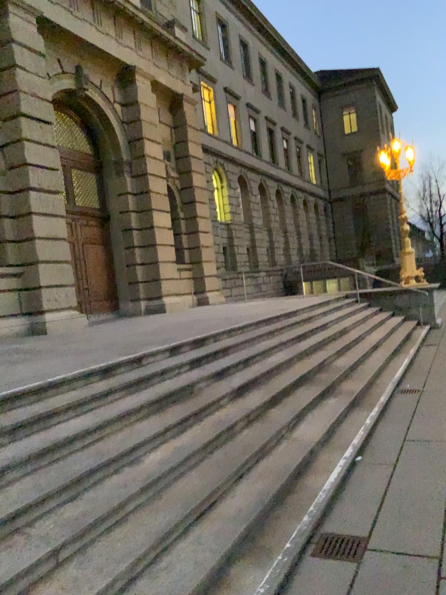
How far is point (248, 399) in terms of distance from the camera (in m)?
4.83

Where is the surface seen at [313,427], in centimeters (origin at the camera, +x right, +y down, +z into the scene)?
(88, 132, 477)

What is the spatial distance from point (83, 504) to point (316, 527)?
1580mm

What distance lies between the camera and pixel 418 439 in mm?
4859

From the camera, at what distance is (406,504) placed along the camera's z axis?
363 cm

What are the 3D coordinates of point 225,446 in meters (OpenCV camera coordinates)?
(0.03, 1.27, 4.03)

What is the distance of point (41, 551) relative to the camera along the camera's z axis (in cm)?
252

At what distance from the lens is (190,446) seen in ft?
12.4

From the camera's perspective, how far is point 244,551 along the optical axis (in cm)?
297

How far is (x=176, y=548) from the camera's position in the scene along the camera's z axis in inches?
109

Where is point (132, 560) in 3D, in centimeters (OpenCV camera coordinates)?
(-46, 139, 256)

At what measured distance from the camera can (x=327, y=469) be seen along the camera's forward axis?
4.23m

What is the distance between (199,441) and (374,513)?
1369mm

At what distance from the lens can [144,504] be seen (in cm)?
312
